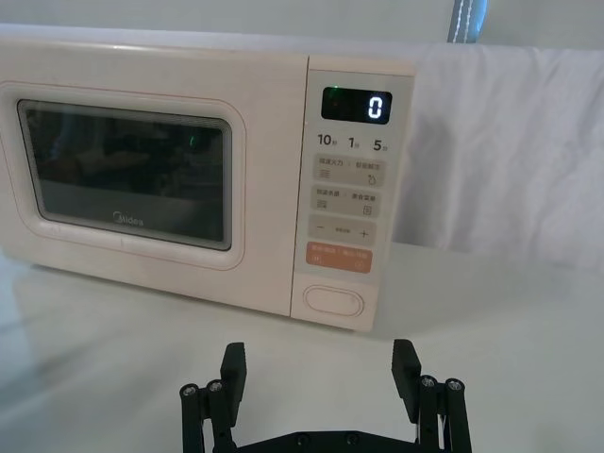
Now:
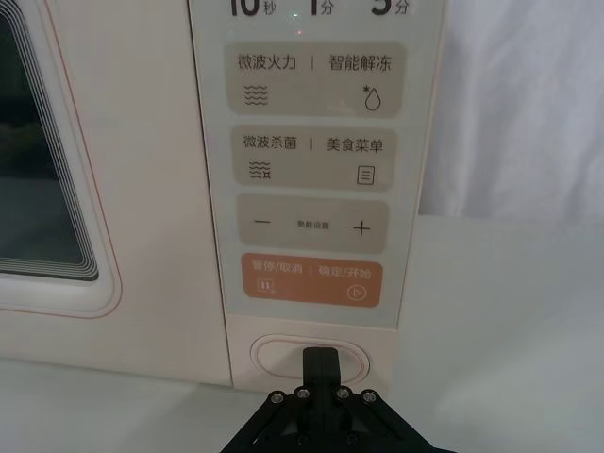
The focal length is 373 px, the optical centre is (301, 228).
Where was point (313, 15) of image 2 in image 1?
[351, 147]
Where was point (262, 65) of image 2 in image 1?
[329, 162]
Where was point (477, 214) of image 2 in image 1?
[459, 250]
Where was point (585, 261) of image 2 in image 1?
[519, 284]
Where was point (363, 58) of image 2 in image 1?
[369, 164]
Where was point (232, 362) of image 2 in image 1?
[292, 301]
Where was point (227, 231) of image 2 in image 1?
[302, 230]
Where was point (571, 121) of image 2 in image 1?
[528, 188]
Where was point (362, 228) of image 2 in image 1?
[364, 234]
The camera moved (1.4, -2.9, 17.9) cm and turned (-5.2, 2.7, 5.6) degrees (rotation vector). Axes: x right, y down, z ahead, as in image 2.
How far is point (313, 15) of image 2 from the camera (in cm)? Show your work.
In image 1: (351, 147)
Lens distortion: small
Without the rotation = (351, 147) rotated by (5.2, -2.7, -5.6) degrees = (324, 107)
Disparity in y = 107 − 15 = 92 px
Pixels from centre = 107 − 228 = -121 px
Depth = (focal length × move down − pixels from centre × move ahead) / disparity = (373 × (-2.9) − (-121) × 17.9) / 92 = (-1081.7 − (-2165.9)) / 92 = 1084.2 / 92 = 11.8 cm
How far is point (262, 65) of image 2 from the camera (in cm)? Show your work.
In image 1: (329, 162)
Lens distortion: small
Without the rotation = (329, 162) rotated by (5.2, -2.7, -5.6) degrees = (303, 125)
Disparity in y = 125 − 65 = 60 px
Pixels from centre = 125 − 228 = -103 px
Depth = (focal length × move down − pixels from centre × move ahead) / disparity = (373 × (-2.9) − (-103) × 17.9) / 60 = (-1081.7 − (-1843.7)) / 60 = 762 / 60 = 12.7 cm
